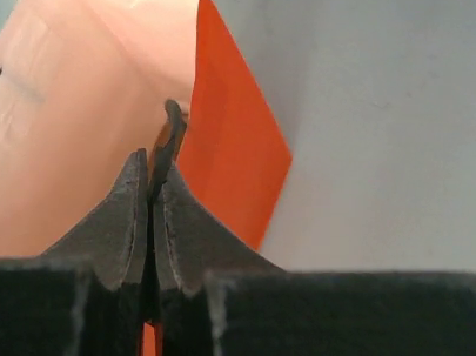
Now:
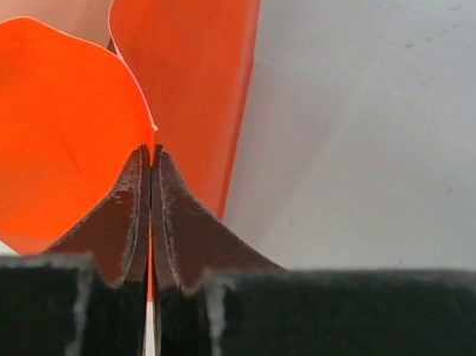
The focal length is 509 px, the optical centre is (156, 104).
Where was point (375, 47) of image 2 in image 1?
[353, 112]
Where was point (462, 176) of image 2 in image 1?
[439, 237]
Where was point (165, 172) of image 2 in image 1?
on the gripper
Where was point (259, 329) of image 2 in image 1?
on the gripper
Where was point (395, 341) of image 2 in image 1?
on the gripper
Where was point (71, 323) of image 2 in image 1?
on the gripper
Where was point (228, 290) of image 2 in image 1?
on the gripper
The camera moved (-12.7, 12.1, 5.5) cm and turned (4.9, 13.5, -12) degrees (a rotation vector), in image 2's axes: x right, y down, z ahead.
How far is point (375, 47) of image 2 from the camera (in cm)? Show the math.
Same point in image 1: (353, 112)
Lens distortion: small
With the camera's turn undone = (353, 112) rotated by (-4.9, -13.5, 12) degrees = (216, 181)
Parallax in x = 216 - 375 = -159 px
Pixels from centre = 216 - 156 = 60 px
Depth = (focal length × move right - pixels from centre × move ahead) / parallax = (509 × (-12.7) - 60 × 5.5) / (-159) = (-6464.3 - 330) / (-159) = -6794.3 / (-159) = 42.7 cm
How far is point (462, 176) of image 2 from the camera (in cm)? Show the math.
Same point in image 1: (439, 237)
Lens distortion: small
With the camera's turn undone = (439, 237) rotated by (-4.9, -13.5, 12) degrees = (269, 312)
Parallax in x = 269 - 462 = -193 px
Pixels from centre = 269 - 156 = 113 px
Depth = (focal length × move right - pixels from centre × move ahead) / parallax = (509 × (-12.7) - 113 × 5.5) / (-193) = (-6464.3 - 621.5) / (-193) = -7085.8 / (-193) = 36.7 cm
